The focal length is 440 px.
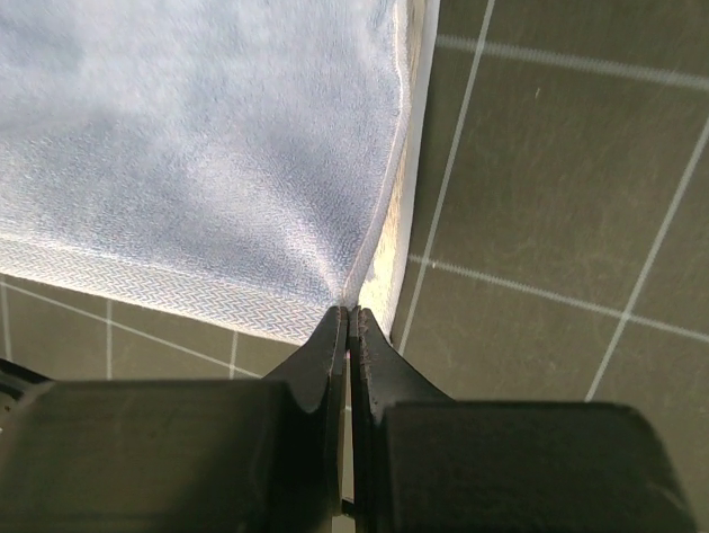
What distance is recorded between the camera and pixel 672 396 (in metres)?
0.222

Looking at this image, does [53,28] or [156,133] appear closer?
[156,133]

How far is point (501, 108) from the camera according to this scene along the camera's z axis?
0.690 feet

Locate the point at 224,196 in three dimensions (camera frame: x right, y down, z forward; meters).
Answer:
(-0.055, -0.030, 0.188)

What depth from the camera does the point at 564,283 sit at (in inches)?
8.79

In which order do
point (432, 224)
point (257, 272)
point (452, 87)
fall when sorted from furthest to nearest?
point (432, 224), point (452, 87), point (257, 272)

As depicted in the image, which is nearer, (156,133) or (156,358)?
(156,133)

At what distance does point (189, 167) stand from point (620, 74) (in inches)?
7.77

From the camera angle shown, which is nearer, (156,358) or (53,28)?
(53,28)

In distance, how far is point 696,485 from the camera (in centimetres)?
23.1

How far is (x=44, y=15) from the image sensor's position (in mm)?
241

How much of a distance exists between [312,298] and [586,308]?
0.151 metres

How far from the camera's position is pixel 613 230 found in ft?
0.688

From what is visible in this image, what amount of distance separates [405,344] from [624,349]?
0.114m

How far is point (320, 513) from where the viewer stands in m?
0.068

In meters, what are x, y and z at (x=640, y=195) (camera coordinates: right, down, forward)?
(0.133, -0.033, 0.203)

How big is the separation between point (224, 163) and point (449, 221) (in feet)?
0.380

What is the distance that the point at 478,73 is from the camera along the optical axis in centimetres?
20.9

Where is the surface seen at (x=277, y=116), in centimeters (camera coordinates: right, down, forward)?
(-3.7, -7.1, 21.0)

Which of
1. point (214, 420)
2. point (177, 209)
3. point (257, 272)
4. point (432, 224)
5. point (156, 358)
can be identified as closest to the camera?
point (214, 420)

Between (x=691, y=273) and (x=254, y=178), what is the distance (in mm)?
207

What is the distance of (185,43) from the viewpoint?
0.726 ft

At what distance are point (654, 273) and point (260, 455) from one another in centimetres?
23.4
